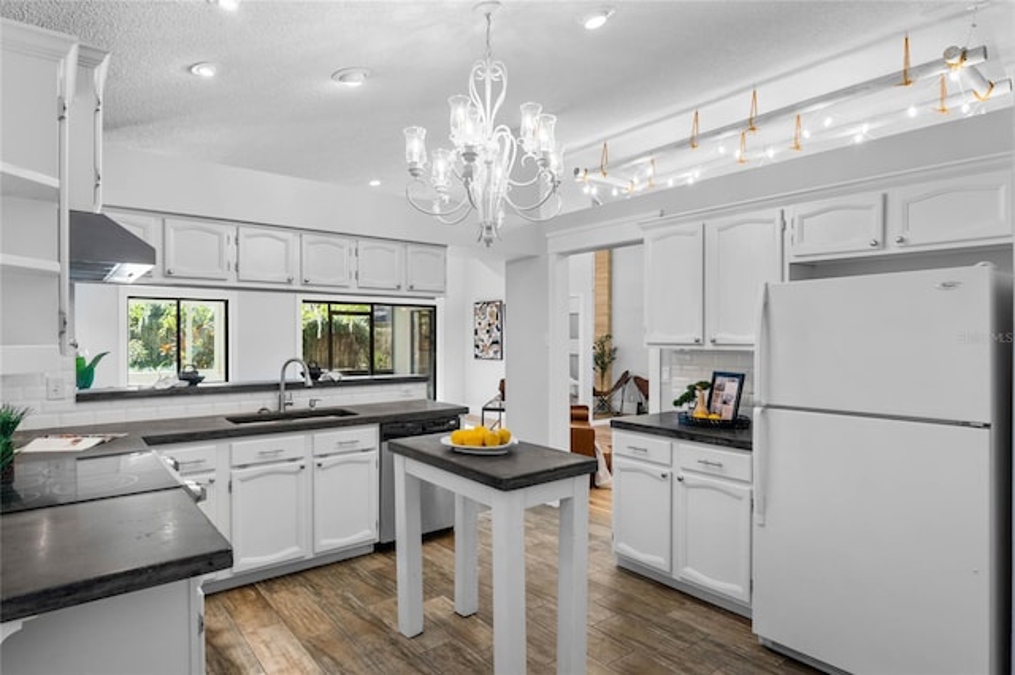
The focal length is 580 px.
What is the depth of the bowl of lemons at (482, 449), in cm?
251.8
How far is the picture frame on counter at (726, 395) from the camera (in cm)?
336.7
